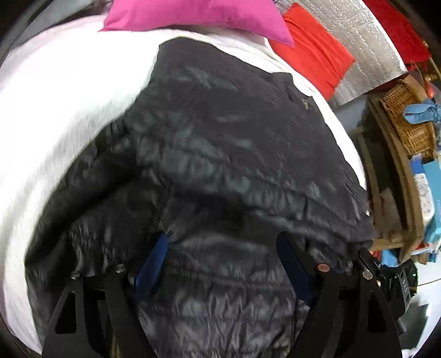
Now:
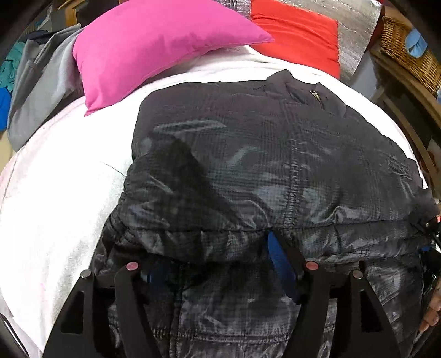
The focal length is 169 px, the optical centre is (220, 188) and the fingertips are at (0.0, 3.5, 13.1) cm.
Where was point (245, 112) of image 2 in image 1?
[253, 88]
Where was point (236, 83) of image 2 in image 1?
[247, 64]
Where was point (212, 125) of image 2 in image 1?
[227, 85]
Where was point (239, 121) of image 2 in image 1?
[248, 93]
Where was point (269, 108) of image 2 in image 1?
[271, 95]
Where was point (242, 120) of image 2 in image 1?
[250, 93]
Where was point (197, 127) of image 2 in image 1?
[214, 80]
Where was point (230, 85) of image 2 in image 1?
[242, 63]
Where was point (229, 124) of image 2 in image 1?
[239, 90]
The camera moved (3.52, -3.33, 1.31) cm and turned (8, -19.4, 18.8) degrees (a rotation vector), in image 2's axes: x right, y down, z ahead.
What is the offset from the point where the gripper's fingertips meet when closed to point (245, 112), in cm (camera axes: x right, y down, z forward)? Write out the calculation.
Match in image 1: (253, 88)
Lens distortion: significant, but it mostly cancels in the depth
Without the rotation = (253, 88) rotated by (-8, 19.4, -18.8) degrees = (280, 95)
Parallax in x = 280 − 245 = 35 px
Pixels from centre = 280 − 220 = 60 px
Depth = (focal length × move right − pixels from centre × move ahead) / parallax = (169 × 3.52 − 60 × 1.31) / 35 = (594.88 − 78.6) / 35 = 516.28 / 35 = 14.8 cm
Right of the camera ≈ 2.3 cm
Down from the camera ≈ -7.2 cm
Offset = (right, down, depth) − fingertips = (2.3, -7.2, 14.8) − (0.0, 3.5, 13.1) = (2.3, -10.7, 1.7) cm
If I closed now, would that point be between the fingertips? no
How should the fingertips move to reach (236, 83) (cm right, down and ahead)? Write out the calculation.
Match in image 1: (247, 64)
Lens distortion: too large to triangulate
Depth ≈ 24.3 cm
Right of the camera ≈ 2.6 cm
Down from the camera ≈ -17.6 cm
Offset = (right, down, depth) − fingertips = (2.6, -17.6, 24.3) − (0.0, 3.5, 13.1) = (2.6, -21.1, 11.2) cm
If I closed now, would that point be between the fingertips? no
